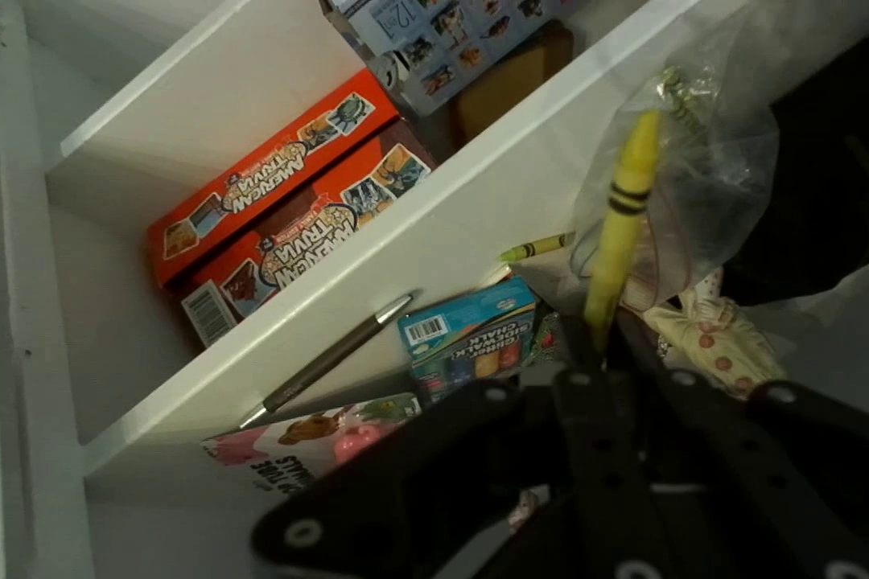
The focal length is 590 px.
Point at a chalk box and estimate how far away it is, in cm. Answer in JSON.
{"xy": [470, 330], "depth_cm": 37.0}
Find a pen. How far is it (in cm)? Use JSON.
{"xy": [333, 363], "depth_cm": 35.9}
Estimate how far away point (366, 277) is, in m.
0.330
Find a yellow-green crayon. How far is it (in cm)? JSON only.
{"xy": [537, 248], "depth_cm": 38.2}
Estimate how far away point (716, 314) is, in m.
0.400
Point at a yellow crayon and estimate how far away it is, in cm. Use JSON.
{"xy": [627, 192], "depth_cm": 13.2}
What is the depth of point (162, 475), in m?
0.374
